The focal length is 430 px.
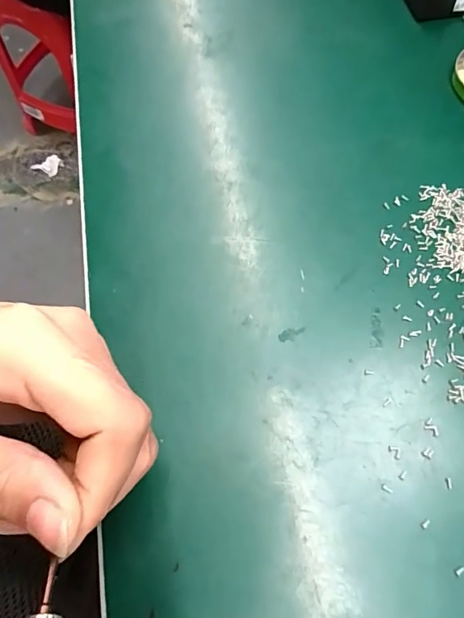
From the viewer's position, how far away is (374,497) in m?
0.186

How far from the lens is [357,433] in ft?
0.648

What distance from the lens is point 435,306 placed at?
0.219 metres

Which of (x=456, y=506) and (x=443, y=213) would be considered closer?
(x=456, y=506)

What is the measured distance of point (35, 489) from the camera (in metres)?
0.126

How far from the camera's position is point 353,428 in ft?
0.651

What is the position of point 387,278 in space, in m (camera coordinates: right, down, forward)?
(0.086, -0.017, 0.229)

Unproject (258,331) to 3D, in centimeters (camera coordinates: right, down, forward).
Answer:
(1.5, 1.1, 22.3)

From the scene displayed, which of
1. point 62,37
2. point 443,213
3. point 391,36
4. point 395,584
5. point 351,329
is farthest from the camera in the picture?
point 62,37

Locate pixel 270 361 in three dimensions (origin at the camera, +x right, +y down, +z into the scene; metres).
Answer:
(0.020, 0.026, 0.215)

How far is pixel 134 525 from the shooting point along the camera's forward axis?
0.189 m

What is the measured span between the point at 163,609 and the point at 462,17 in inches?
16.74

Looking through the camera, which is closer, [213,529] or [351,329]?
[213,529]

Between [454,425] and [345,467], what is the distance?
0.055 meters

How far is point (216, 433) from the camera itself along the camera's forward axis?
204mm

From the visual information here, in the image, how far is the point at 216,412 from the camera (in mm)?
208

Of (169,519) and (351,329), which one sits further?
(351,329)

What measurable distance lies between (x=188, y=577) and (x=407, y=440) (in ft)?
0.360

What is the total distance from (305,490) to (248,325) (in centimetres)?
8.2

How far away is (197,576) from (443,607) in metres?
0.098

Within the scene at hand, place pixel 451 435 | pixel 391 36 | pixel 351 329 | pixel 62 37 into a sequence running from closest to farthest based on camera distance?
pixel 451 435
pixel 351 329
pixel 391 36
pixel 62 37

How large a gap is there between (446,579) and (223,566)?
0.295 ft

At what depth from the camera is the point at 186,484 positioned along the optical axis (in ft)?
0.642
